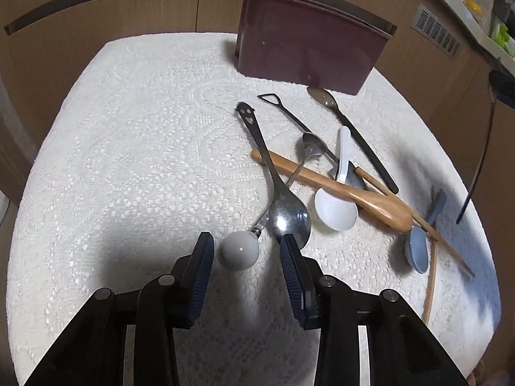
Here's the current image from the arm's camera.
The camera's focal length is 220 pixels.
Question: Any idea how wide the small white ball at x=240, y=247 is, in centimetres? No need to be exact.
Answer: 2 cm

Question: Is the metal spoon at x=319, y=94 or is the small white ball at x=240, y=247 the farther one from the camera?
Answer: The metal spoon

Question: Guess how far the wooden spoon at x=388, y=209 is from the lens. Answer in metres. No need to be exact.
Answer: 0.14 m

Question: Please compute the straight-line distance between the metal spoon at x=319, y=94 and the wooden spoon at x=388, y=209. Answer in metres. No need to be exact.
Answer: 0.16 m

